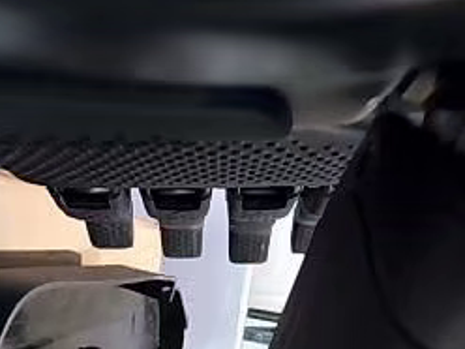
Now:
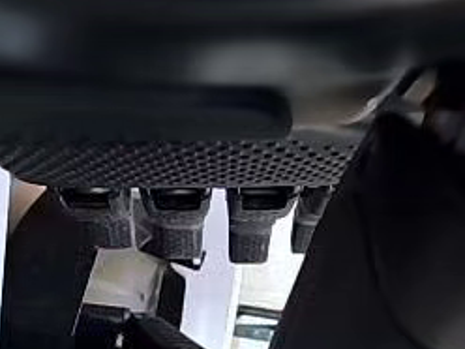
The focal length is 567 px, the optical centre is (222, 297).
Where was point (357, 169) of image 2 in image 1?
on the gripper
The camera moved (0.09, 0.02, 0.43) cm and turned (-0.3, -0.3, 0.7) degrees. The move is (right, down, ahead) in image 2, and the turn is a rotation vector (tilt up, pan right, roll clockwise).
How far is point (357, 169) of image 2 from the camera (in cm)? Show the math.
In image 1: it moves with the camera, so can't triangulate
Estimated depth ≈ 5.8 cm
